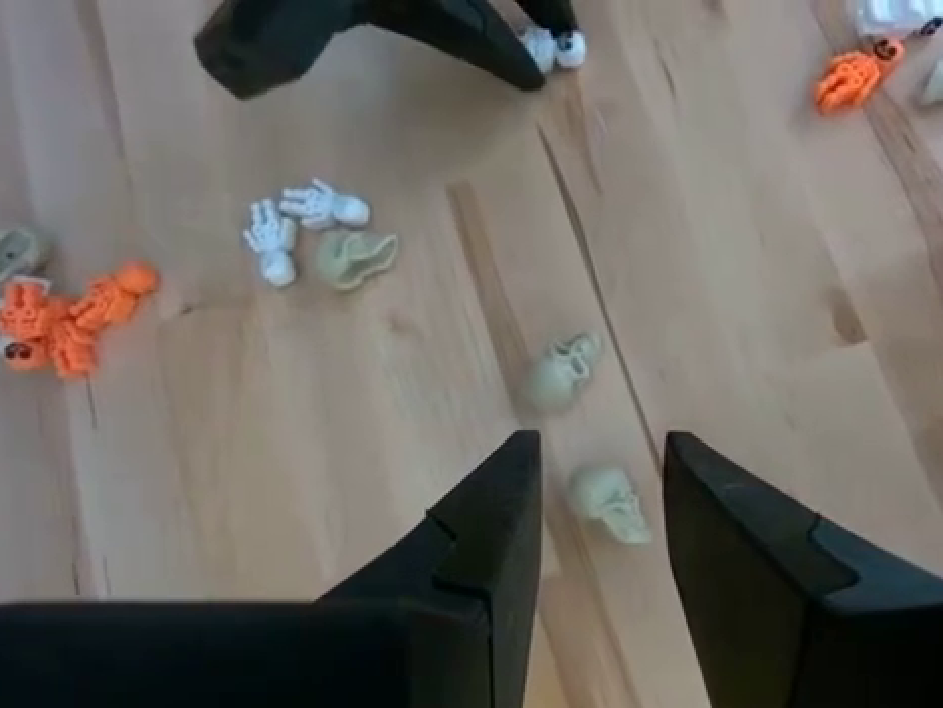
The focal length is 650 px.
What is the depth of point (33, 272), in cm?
27.2
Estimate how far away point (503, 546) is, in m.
0.067
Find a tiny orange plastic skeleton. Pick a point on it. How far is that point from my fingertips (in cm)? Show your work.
Where the fingertips would meet: pixel (613, 469), depth ≈ 10.9 cm
Tiny orange plastic skeleton: pixel (859, 71), depth ≈ 24.0 cm
Ahead = object depth - fingertip depth = 24.0 - 10.9 = 13.1 cm
Right of the fingertips ≈ 10.4 cm
Down from the fingertips ≈ -12.5 cm
Distance = √(ahead² + right² + down²) = √(13.1² + 10.4² + (-12.5)²) = 20.9 cm
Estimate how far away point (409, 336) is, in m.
0.254
